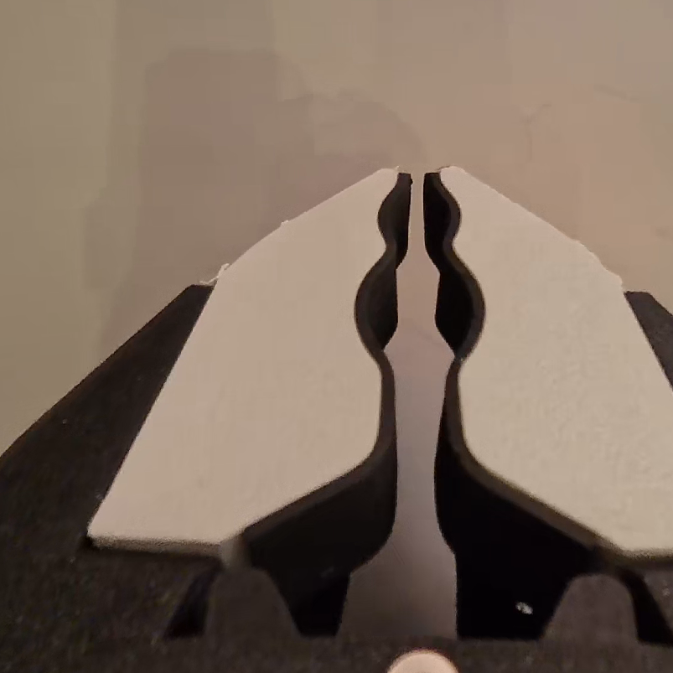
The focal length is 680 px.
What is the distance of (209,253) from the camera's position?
0.185 metres

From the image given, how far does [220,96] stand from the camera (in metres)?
0.204

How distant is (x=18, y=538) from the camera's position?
7.1 centimetres

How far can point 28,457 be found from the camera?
0.254 ft

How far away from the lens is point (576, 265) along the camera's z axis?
9.5cm

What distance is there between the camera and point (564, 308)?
89 millimetres
